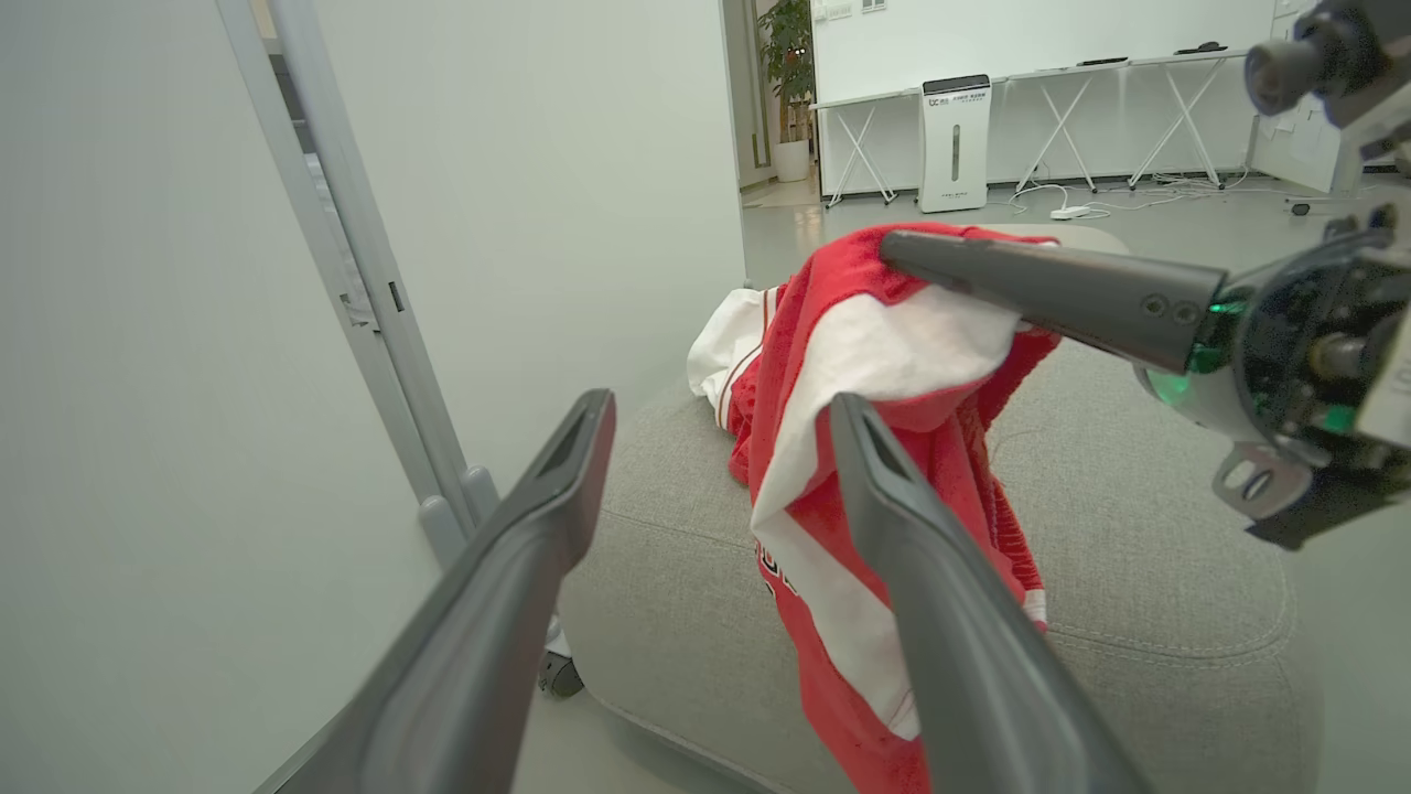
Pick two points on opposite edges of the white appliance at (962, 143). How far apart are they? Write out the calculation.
True size ≈ 33.7 cm
Endpoints: (921, 142), (985, 144)
Size in pixels = √((985 - 921)² + (144 - 142)²) = 64 px
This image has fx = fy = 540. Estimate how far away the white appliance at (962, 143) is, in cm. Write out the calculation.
Distance = focal length × true size / size in pixels = 540 × 33.7 / 64 = 284.3 cm
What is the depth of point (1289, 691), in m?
0.26
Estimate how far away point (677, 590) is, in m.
0.41
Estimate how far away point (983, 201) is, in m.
3.08
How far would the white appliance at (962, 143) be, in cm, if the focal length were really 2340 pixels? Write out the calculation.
Distance = focal length × true size / size in pixels = 2340 × 33.7 / 64 = 1232.2 cm
